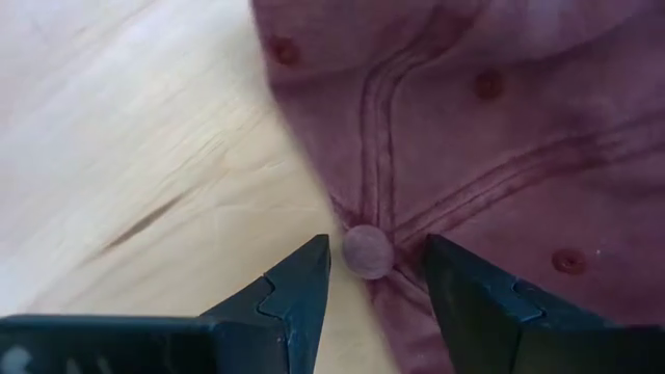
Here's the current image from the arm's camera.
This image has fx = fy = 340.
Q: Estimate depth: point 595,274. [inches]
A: 4.2 inches
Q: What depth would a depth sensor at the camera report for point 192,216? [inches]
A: 4.3 inches
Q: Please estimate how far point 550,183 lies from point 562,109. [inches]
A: 1.0 inches
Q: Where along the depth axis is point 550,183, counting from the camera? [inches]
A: 4.3 inches
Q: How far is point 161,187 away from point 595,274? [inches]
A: 5.6 inches
